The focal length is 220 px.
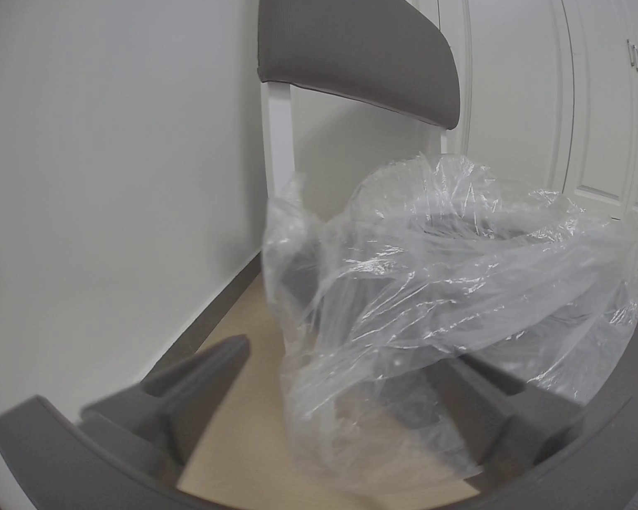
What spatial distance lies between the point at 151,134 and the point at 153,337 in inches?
18.84

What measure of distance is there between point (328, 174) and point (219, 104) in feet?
1.487

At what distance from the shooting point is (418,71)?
22.8cm

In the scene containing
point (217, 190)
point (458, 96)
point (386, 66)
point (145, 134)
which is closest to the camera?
point (386, 66)

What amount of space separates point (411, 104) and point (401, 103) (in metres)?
0.020

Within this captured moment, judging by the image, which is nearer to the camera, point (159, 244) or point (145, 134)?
point (145, 134)

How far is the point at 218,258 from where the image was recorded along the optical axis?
2.291 ft

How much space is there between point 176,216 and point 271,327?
442 mm

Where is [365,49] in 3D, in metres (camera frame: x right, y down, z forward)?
(0.051, -0.235, 0.178)

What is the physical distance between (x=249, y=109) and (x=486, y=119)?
0.813 m

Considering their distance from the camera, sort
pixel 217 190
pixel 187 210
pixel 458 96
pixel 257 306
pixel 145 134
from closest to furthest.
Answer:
pixel 458 96, pixel 145 134, pixel 187 210, pixel 217 190, pixel 257 306

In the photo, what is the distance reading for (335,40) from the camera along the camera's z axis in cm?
15.7

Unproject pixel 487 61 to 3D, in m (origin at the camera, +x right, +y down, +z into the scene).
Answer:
(0.374, -0.422, 0.276)

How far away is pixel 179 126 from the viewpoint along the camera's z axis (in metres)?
0.439

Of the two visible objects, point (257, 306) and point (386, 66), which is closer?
point (386, 66)

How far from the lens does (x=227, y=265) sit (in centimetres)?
75.5

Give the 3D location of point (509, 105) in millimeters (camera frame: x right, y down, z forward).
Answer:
(437, -333, 309)

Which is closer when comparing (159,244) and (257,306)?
(159,244)

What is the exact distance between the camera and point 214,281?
0.690 m

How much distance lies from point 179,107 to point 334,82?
1.576 ft

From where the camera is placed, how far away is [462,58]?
11.52 inches

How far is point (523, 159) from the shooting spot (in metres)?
0.357

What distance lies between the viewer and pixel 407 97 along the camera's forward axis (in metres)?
0.239
